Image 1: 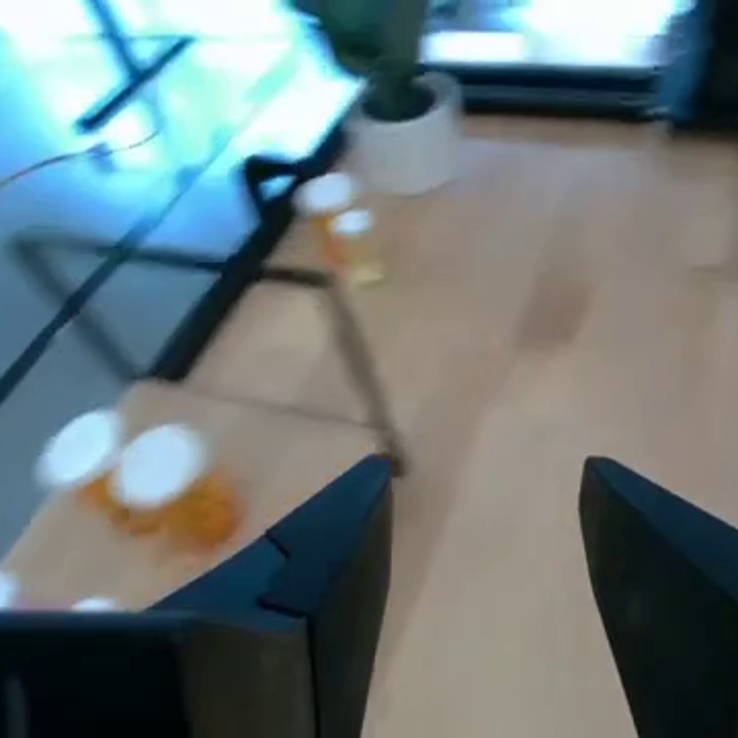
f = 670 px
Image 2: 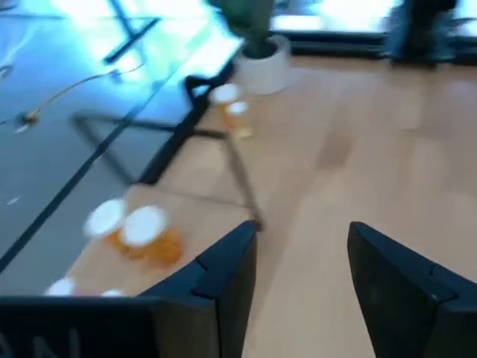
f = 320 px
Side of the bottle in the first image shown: left.
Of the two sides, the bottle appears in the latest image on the left.
